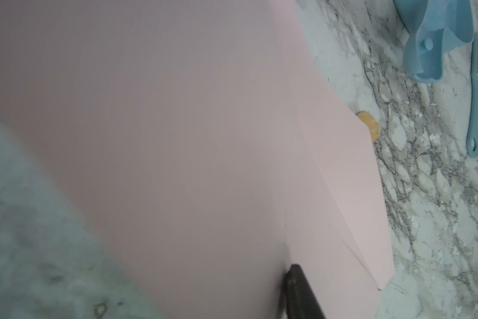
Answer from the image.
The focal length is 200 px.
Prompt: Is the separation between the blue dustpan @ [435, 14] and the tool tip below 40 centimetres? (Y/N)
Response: Y

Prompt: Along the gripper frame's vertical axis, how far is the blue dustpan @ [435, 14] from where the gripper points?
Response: 11.9 centimetres up

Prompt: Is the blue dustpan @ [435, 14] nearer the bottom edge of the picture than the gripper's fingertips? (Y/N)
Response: N

